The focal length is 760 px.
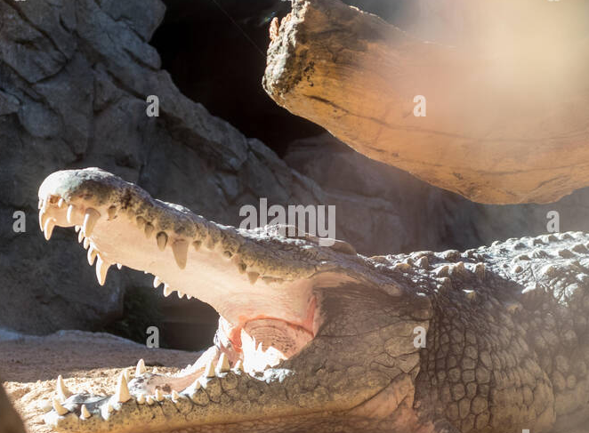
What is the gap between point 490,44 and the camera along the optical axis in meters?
3.46

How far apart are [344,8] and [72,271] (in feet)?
14.8

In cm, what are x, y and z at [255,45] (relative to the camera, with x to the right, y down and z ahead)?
(-58, -251, 1135)

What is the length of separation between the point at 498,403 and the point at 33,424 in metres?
2.17

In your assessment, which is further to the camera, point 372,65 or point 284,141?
point 284,141

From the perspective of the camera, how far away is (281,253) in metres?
3.14

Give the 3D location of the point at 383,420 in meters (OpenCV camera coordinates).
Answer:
(0.38, 0.87, 3.19)

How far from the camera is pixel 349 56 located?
127 inches

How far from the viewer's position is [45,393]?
3.90 metres

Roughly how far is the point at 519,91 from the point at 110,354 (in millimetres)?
3636

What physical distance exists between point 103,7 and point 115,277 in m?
2.82

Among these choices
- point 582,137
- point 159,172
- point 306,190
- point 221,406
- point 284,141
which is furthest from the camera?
point 284,141

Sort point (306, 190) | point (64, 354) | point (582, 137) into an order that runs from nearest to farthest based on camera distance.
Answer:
point (582, 137), point (64, 354), point (306, 190)

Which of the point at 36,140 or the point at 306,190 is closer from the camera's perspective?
the point at 36,140

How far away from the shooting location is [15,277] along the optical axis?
6546mm

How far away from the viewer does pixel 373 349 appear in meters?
3.22

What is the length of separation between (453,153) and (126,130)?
478cm

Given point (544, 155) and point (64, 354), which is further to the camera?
point (64, 354)

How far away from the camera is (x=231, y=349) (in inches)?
141

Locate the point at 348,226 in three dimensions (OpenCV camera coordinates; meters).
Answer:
(0.74, 0.14, 10.49)

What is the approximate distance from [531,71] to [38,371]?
3295mm

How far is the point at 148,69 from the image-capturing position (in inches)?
321

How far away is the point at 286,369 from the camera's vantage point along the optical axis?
118 inches
